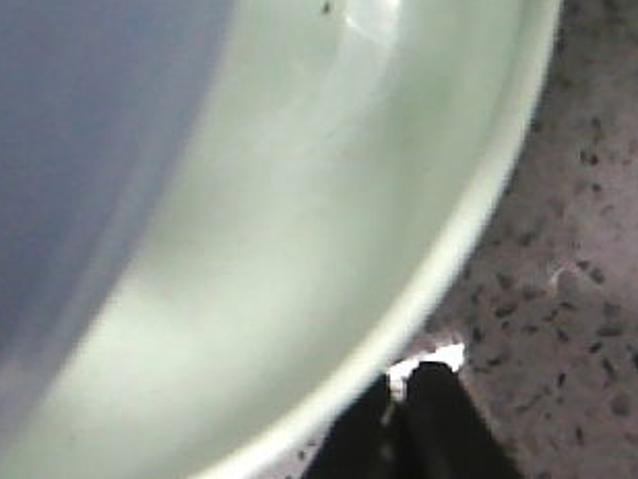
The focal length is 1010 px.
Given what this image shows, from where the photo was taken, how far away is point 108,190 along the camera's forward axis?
137 millimetres

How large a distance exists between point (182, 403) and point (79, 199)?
0.095 ft

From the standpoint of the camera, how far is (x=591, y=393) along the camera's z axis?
5.64 inches

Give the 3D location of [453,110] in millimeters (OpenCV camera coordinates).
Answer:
(16, -16, 123)

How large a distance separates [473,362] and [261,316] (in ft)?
0.108

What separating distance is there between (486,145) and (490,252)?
57 millimetres

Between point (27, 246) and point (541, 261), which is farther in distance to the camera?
point (541, 261)

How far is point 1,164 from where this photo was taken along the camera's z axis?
0.118 m

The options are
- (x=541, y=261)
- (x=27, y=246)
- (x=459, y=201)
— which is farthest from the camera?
(x=541, y=261)

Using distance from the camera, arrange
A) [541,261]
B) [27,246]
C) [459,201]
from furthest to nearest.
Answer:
1. [541,261]
2. [27,246]
3. [459,201]

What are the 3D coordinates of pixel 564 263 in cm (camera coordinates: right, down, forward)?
(3.5, 0.3, 14.4)

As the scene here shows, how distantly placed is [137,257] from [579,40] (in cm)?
7.2

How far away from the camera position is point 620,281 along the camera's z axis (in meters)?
0.141

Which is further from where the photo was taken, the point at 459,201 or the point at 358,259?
the point at 358,259

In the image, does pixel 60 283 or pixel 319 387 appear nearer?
pixel 319 387

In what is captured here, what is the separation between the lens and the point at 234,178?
15.5cm

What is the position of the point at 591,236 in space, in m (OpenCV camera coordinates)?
(0.039, 0.000, 0.143)

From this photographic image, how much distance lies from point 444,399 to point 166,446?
3.4cm

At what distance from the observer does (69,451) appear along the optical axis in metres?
0.125

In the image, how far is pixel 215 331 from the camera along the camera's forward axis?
141 millimetres

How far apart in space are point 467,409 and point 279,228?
2.17 inches

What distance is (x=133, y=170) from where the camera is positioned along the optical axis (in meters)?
0.141

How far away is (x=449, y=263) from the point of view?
0.093 metres
